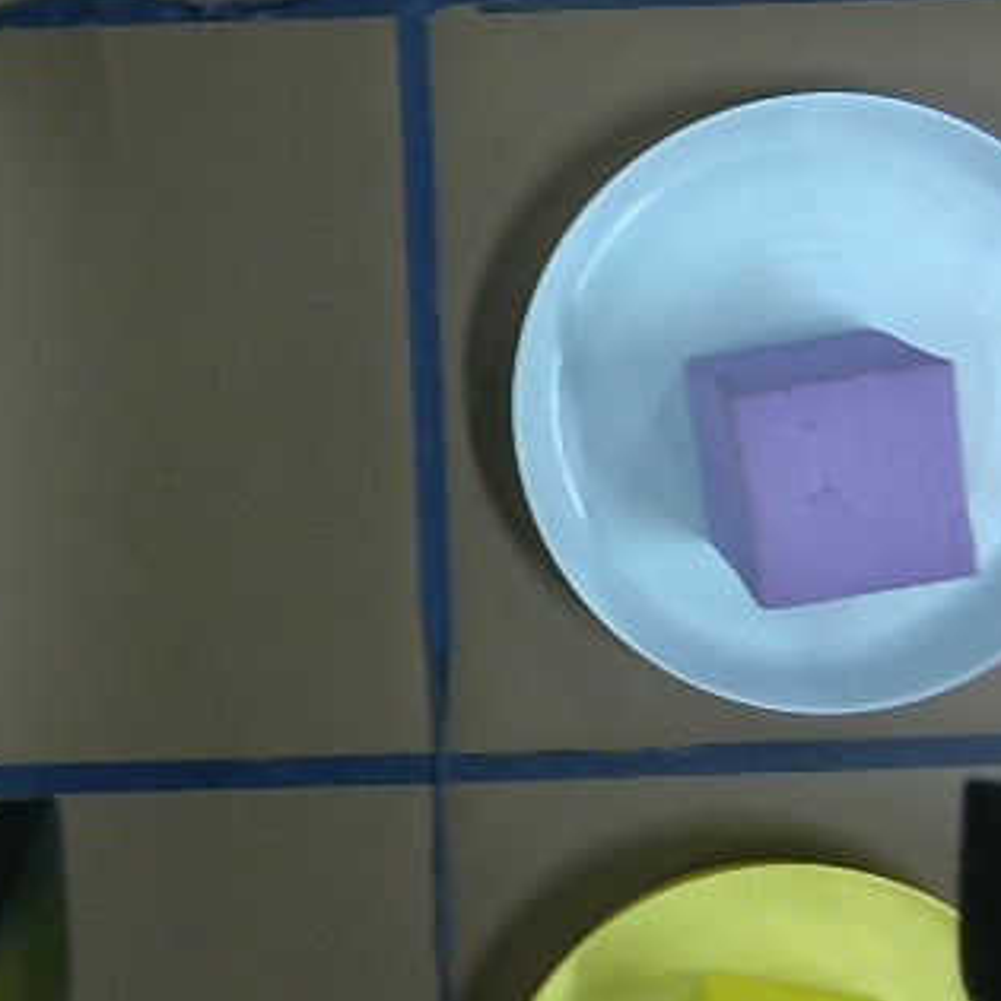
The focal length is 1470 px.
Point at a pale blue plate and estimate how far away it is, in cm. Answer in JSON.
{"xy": [640, 322], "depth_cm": 45.2}
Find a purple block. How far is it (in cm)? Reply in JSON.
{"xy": [827, 465], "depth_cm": 40.3}
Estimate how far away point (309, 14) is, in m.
0.450
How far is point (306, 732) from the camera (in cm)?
46.9
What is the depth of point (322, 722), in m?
0.469
